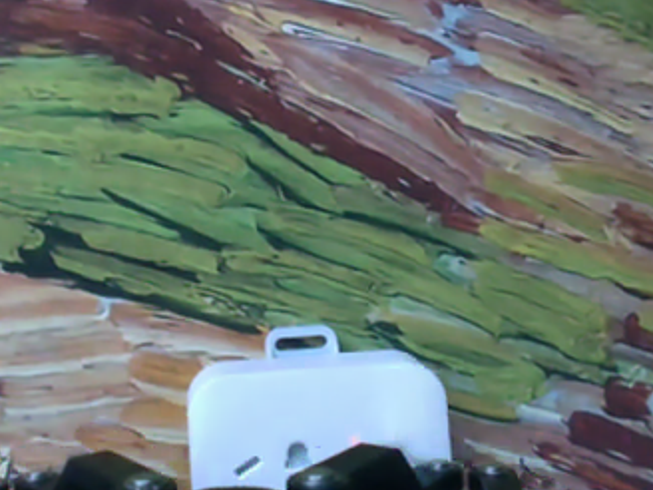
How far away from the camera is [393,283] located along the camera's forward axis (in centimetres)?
28.4

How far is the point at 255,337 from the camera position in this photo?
0.910 feet

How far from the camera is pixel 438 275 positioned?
28.6 centimetres

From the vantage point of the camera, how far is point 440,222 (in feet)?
0.936

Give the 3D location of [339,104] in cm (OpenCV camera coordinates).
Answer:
(0.4, -4.4, 28.0)

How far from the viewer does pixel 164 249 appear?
27.2cm

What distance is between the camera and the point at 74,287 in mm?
269

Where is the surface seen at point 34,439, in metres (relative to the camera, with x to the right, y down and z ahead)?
(-0.088, 0.059, 0.268)

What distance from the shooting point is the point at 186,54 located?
0.272 m

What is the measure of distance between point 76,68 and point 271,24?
62 millimetres

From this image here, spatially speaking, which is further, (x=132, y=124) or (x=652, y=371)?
(x=652, y=371)

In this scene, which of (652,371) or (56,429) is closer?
(56,429)

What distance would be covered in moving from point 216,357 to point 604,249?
127 mm

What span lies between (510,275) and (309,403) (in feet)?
0.263

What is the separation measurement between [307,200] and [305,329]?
0.131 ft

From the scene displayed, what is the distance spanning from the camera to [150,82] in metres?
0.271

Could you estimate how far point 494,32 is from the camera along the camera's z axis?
0.287 metres

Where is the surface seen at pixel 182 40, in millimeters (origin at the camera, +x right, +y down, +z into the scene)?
(-44, -63, 272)

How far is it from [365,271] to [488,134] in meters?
0.058

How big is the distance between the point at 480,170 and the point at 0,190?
148 mm
